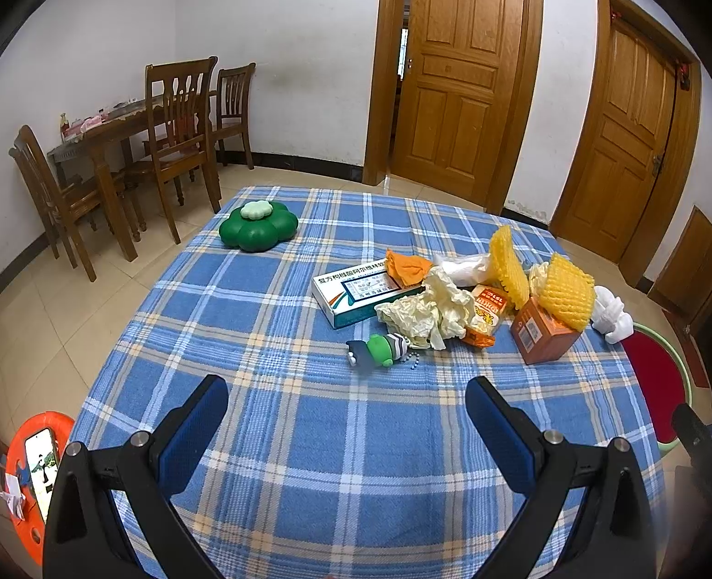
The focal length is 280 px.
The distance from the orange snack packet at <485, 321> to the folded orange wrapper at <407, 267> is 8 centimeters.
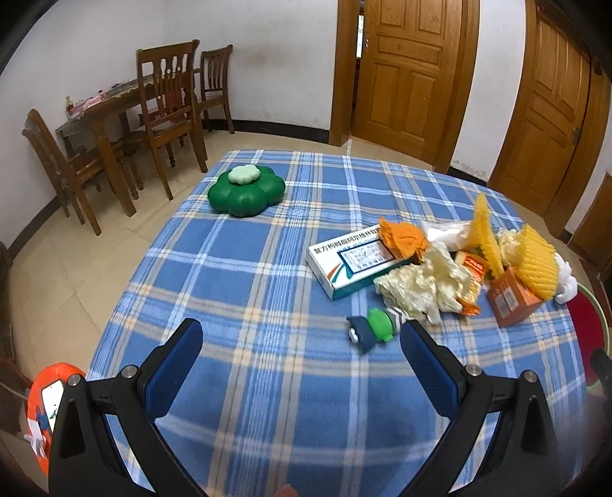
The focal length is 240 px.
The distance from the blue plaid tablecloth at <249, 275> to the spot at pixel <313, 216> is 10 centimeters.
